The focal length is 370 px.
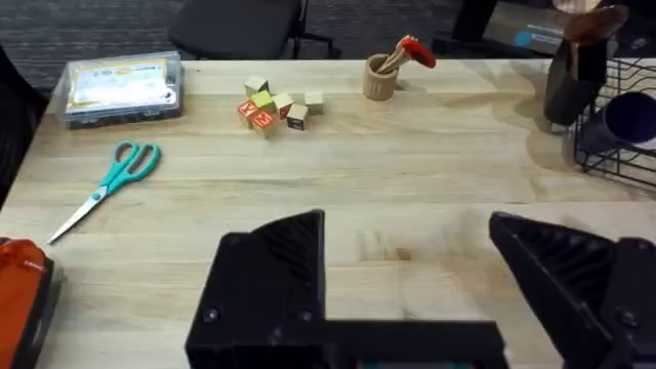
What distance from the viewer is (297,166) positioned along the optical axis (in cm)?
61.6

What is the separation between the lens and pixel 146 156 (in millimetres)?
625

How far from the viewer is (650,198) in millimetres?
585

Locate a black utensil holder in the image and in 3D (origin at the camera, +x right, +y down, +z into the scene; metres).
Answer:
(574, 71), at (0.363, -0.170, 0.542)

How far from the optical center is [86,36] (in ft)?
6.363

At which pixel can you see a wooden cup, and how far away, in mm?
(379,79), 637 mm

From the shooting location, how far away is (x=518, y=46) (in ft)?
5.540

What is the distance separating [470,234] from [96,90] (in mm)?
666

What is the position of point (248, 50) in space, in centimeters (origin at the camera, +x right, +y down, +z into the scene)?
(-25.6, -46.1, 125.1)

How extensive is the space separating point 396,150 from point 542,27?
4.731ft

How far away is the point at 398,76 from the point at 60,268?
2.092 ft

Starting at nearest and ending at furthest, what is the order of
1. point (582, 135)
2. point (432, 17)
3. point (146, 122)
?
point (582, 135)
point (146, 122)
point (432, 17)

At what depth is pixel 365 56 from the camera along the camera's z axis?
72.93 inches

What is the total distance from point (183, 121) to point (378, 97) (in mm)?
350

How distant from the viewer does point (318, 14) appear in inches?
78.96

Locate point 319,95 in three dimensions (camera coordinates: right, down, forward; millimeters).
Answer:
(-10, -160, 648)

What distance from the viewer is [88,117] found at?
0.635 metres

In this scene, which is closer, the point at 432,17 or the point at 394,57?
the point at 394,57

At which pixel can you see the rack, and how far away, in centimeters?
(606, 157), 60.6 centimeters

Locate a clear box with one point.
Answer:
[122,87]

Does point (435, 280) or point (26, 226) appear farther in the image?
point (26, 226)
